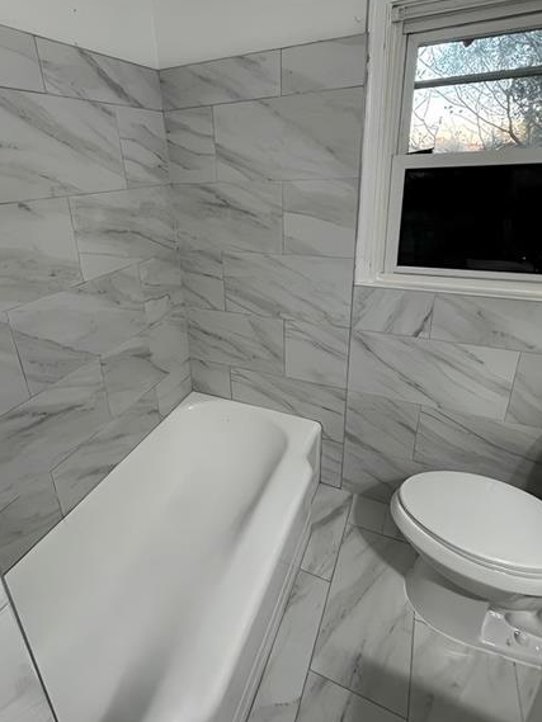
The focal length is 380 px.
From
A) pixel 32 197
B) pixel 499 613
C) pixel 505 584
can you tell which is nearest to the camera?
pixel 32 197

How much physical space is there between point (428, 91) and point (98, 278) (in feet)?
4.06

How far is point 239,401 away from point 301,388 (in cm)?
34

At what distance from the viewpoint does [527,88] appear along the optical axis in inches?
43.0

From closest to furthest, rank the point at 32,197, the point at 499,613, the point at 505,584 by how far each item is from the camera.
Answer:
the point at 32,197 → the point at 505,584 → the point at 499,613

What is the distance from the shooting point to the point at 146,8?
45.9 inches

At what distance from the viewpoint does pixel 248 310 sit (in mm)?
1595

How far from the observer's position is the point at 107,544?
141 cm

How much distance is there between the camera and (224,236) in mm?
1479

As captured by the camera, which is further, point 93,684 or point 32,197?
point 93,684

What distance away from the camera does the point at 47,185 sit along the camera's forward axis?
99 centimetres

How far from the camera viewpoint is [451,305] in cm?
132

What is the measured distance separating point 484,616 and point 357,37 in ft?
6.01

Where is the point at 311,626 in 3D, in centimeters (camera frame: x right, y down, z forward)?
(12, 85, 140)

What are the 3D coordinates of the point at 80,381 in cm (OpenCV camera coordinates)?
(-64, 6, 125)

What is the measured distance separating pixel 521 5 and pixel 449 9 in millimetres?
184

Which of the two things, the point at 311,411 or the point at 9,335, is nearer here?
the point at 9,335

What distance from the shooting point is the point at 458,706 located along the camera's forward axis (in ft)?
4.10

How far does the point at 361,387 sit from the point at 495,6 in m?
1.27

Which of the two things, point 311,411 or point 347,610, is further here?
point 311,411

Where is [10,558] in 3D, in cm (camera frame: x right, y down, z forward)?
(-79, 58, 118)

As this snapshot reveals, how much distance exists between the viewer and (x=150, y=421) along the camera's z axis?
1658 millimetres

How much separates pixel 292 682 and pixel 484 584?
2.05 ft
